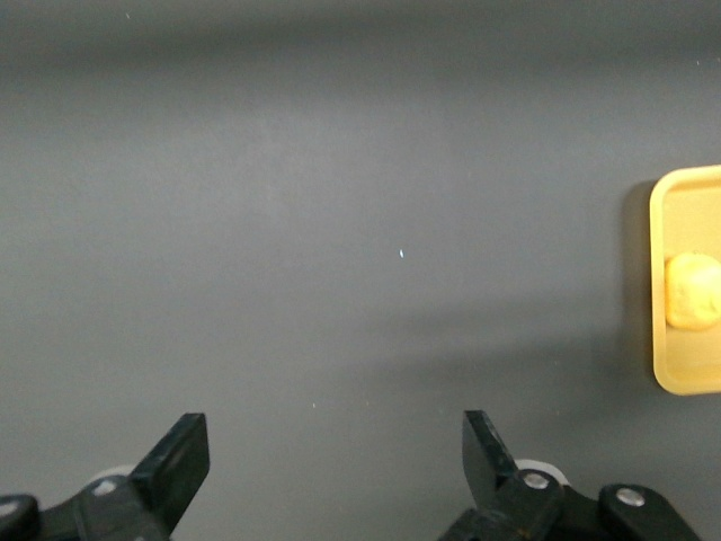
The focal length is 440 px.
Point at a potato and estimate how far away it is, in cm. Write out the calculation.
Position in the image: (692, 290)
Edges: (692, 253), (692, 329)
Apparent size = 329 - 253 = 76 px
True size ≈ 8.6 cm
Distance from the camera = focal length · true size / apparent size = 440 · 8.6 / 76 = 49.8 cm
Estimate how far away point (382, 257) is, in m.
0.524
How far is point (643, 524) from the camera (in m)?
0.089
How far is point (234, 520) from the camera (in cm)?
56.7
